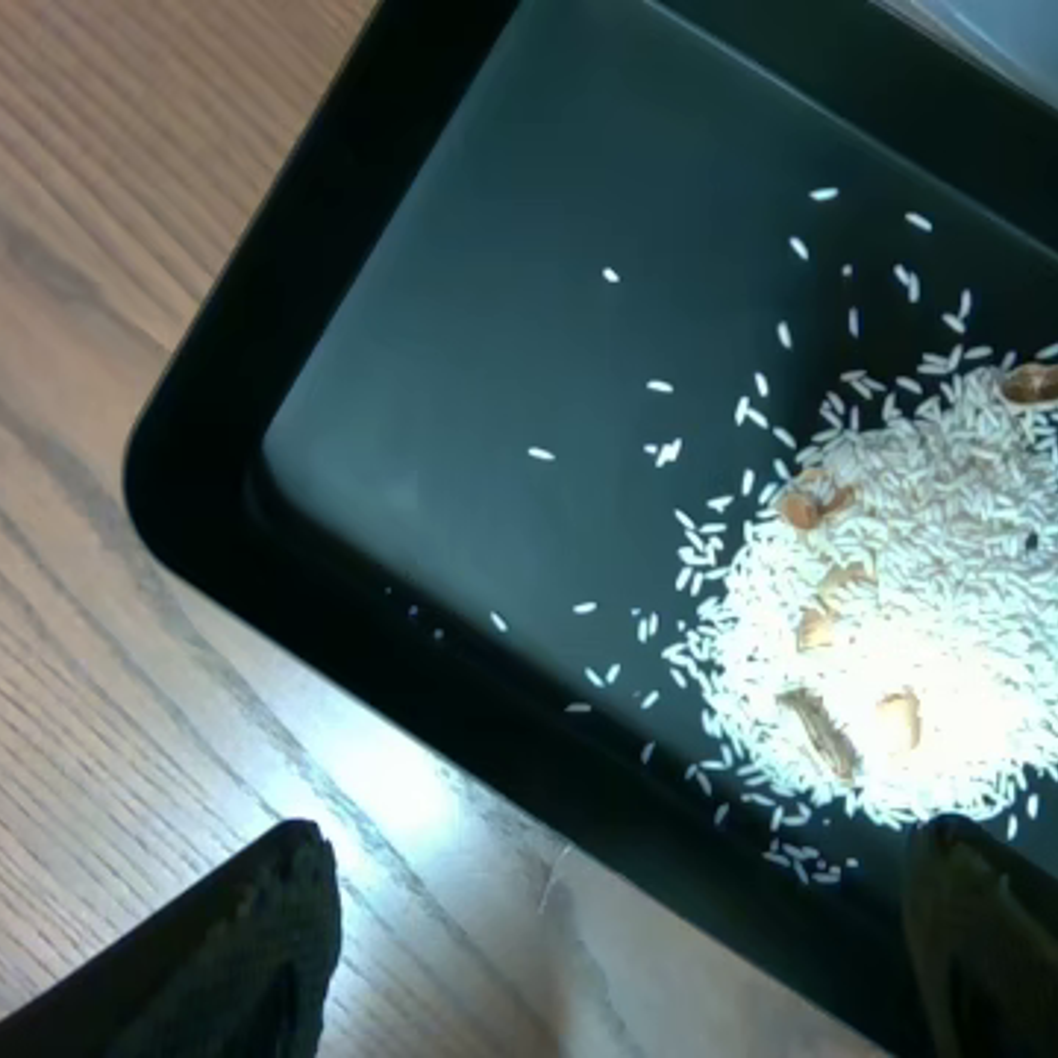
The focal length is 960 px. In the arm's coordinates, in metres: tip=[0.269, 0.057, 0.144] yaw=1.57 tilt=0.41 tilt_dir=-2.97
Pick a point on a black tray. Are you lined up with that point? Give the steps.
Black tray: pixel (342, 495)
Spot straight below the gripper: (652, 628)
Gap right in the picture ≈ -0.083 m
Gap up in the picture ≈ 0.033 m
Picture right, in the arm's axes = (cos(yaw), sin(yaw)) = (cos(1.57), sin(1.57)) = (0.001, 1.000)
Picture up, in the arm's axes = (-sin(yaw), cos(yaw)) = (-1.000, 0.001)
Move = gap right × picture right + gap up × picture up = -0.083 × (0.001, 1.000) + 0.033 × (-1.000, 0.001) = (-0.033, -0.083) m
New position = tip + move = (0.269, 0.057) + (-0.033, -0.083) = (0.236, -0.026) m
Distance to move = √((-0.033)² + (-0.083)²) = 0.089 m
Lined up (within 0.02 m)? 0.089 ≥ 0.02, so no
